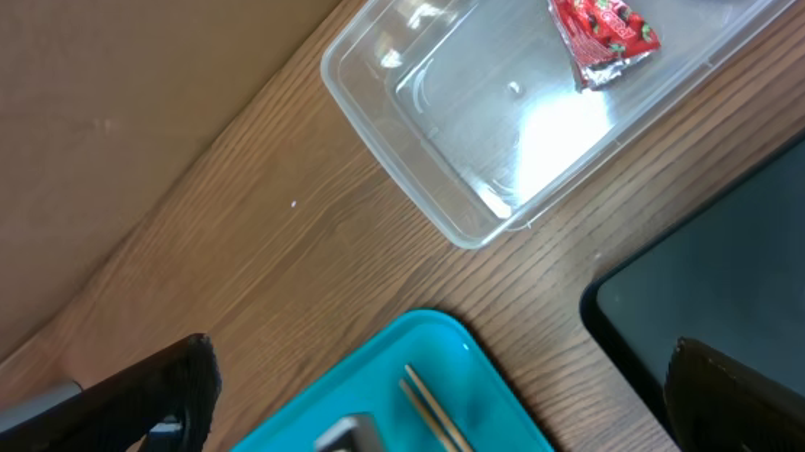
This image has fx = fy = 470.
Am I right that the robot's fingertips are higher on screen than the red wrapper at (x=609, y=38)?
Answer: Nope.
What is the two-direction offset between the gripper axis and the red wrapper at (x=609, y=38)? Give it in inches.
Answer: The sideways and vertical offset from the gripper's axis to the red wrapper at (x=609, y=38) is 5.0 in to the right and 1.1 in up.
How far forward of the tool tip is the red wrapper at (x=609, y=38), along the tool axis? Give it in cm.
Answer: About 30.3 cm.
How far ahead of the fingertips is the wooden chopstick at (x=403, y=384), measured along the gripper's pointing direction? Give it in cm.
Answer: 25.0 cm more.
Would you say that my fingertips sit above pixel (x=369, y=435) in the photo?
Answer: Yep.
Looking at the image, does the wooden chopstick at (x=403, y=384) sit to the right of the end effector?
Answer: nope
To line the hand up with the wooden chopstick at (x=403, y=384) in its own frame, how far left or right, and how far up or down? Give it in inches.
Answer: Move 1.4 in to the left and 10.9 in down.
